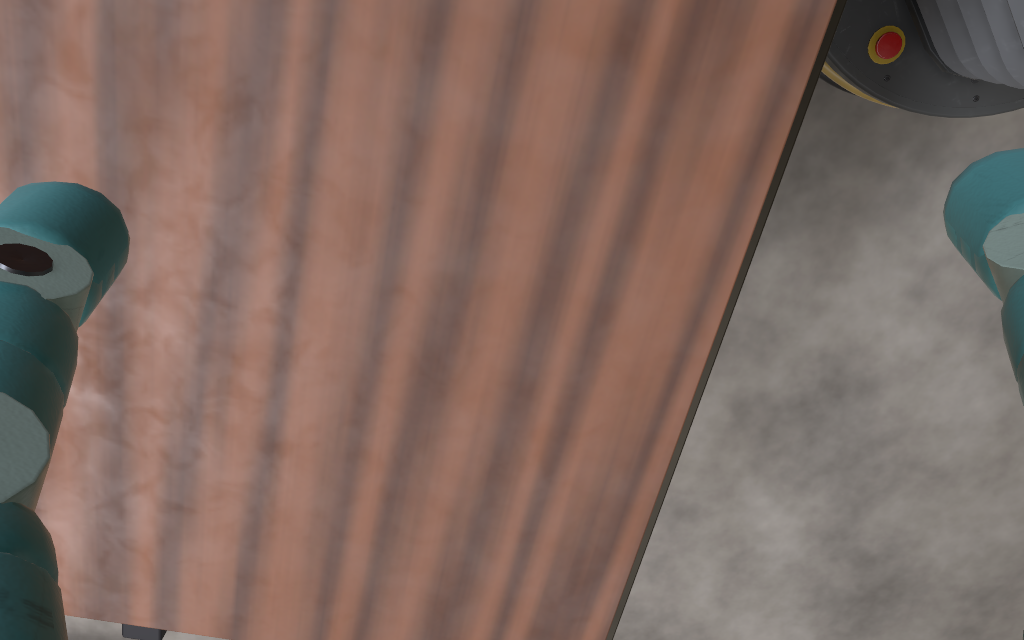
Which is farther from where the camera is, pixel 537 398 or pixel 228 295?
pixel 537 398

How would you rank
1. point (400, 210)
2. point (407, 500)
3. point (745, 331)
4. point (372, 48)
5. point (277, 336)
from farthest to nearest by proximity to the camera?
point (745, 331)
point (407, 500)
point (277, 336)
point (400, 210)
point (372, 48)

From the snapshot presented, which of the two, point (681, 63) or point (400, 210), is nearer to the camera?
point (681, 63)

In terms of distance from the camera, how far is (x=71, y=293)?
0.093 m

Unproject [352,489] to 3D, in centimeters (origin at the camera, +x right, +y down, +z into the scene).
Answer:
(-11.7, 12.4, 54.4)

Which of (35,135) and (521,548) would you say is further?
(521,548)

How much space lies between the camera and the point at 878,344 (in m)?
1.433

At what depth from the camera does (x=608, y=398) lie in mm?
511

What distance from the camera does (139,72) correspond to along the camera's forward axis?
42.2 cm

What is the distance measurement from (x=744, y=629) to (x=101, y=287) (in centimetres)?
190.0

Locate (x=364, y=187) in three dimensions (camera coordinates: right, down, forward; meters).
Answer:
(-0.089, -0.080, 0.449)

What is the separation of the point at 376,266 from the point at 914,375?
133.2 centimetres

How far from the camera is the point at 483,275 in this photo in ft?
1.552

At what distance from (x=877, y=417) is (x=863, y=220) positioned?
0.429m

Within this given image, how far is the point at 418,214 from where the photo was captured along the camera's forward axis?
45.6 cm

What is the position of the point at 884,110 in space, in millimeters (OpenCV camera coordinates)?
(626, -352, 1247)

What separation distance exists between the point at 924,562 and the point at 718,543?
0.471 m

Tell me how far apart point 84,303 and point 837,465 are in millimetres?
1660

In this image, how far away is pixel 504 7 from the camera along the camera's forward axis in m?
0.407

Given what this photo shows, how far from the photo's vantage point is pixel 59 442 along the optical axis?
20.78 inches

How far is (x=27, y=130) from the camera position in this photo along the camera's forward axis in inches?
17.14

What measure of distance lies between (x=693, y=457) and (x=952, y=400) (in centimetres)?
52.3

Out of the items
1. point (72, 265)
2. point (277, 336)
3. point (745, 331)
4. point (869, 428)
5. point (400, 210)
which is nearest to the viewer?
point (72, 265)
